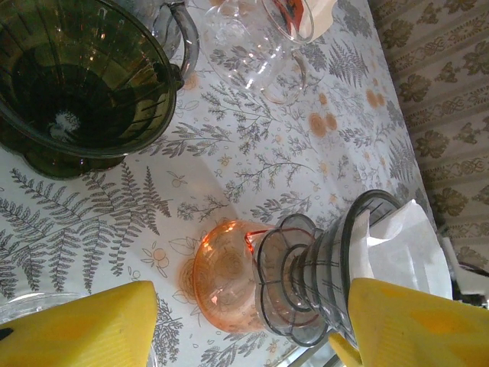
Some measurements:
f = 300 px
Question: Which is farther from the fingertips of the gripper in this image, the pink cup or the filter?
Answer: The pink cup.

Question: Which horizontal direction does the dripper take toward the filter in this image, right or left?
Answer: Right.

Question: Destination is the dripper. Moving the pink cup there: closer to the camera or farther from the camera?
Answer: Closer.

